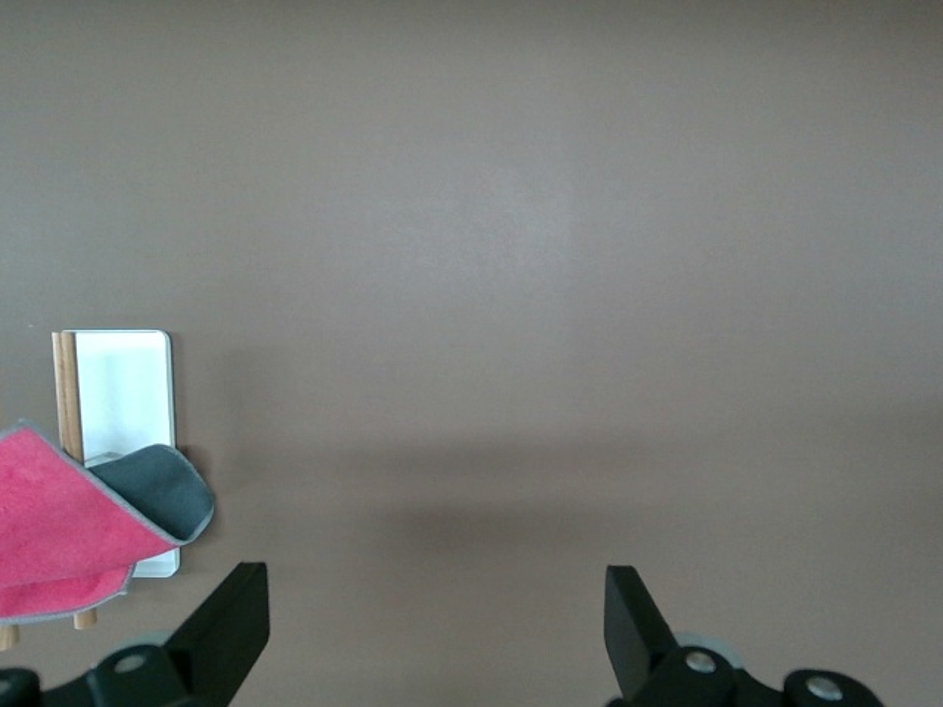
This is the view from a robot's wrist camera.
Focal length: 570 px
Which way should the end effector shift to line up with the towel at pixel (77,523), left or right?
Left.
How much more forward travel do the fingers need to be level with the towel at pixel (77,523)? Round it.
About 27 cm.
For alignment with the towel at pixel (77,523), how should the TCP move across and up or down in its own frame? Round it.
30 cm left, 9 cm down.
